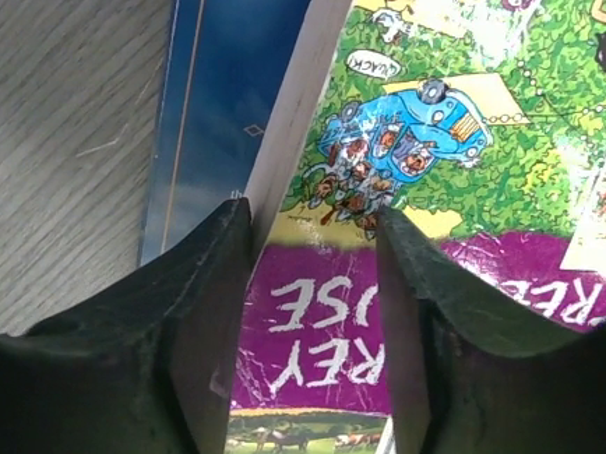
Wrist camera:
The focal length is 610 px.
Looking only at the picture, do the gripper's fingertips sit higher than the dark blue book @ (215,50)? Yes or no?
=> no
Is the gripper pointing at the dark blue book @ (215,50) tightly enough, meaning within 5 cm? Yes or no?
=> yes
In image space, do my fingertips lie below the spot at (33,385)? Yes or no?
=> no
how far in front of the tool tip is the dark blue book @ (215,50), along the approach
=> 0.033 m
